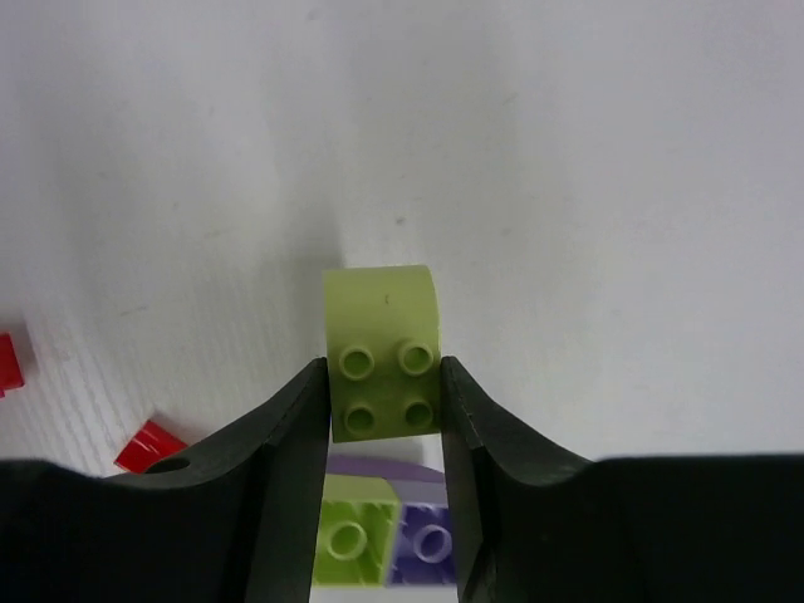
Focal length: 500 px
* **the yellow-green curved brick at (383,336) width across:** 3 cm
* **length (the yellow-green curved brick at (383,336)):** 5 cm
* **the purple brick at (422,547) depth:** 18 cm
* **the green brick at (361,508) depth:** 17 cm
